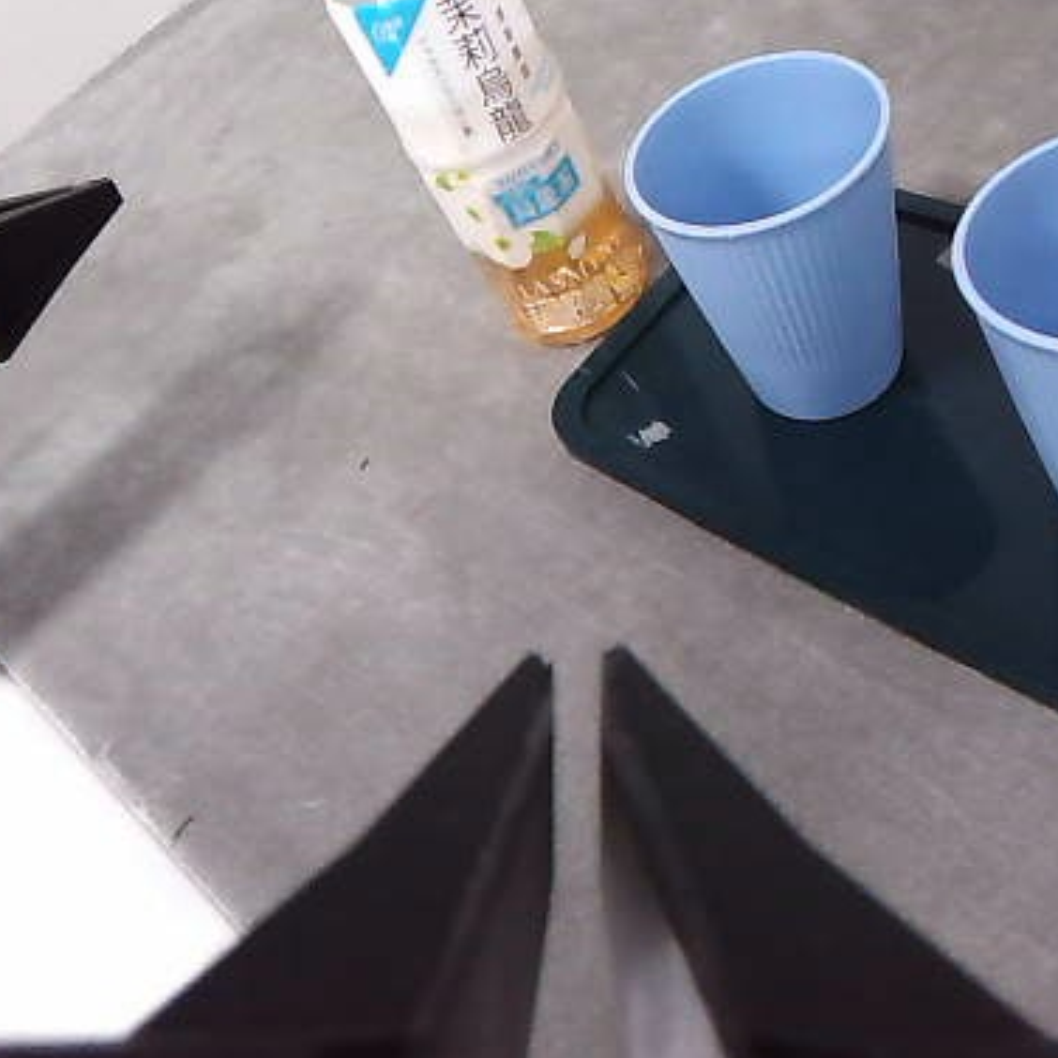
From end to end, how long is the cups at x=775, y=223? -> ~12.1 cm
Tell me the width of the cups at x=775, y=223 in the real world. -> ~7.4 cm
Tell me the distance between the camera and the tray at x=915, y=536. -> ~39.8 cm
